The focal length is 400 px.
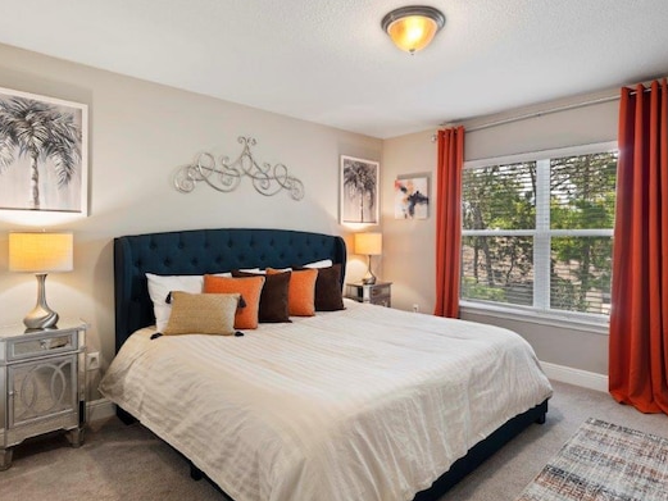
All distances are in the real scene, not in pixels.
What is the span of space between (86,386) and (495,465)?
9.06 ft

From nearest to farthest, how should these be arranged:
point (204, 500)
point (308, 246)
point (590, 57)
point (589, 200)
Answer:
point (204, 500)
point (590, 57)
point (589, 200)
point (308, 246)

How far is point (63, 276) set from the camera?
293cm

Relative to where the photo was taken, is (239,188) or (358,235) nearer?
(239,188)

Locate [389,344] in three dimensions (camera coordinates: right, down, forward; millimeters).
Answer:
(351, 585, 2513)

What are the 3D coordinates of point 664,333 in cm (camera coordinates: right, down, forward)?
(247, 62, 283)

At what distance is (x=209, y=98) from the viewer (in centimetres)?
358

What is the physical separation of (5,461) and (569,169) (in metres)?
4.53

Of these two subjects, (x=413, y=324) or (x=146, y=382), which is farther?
(x=413, y=324)

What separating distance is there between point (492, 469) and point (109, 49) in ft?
11.6

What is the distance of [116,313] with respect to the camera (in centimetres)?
310

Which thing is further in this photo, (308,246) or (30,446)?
(308,246)

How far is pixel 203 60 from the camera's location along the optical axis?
9.39 feet

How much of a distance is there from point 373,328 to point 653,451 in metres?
1.87

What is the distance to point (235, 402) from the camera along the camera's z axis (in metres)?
1.81

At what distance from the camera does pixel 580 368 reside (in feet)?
11.2

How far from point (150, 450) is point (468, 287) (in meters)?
3.22

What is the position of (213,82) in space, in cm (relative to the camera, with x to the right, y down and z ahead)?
(-95, -134, 327)

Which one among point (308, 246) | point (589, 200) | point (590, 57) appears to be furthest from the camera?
point (308, 246)

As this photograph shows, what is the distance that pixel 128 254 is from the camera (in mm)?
3013

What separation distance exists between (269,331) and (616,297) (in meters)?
2.75

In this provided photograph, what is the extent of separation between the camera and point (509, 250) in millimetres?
3953

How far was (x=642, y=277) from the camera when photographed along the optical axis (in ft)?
9.63
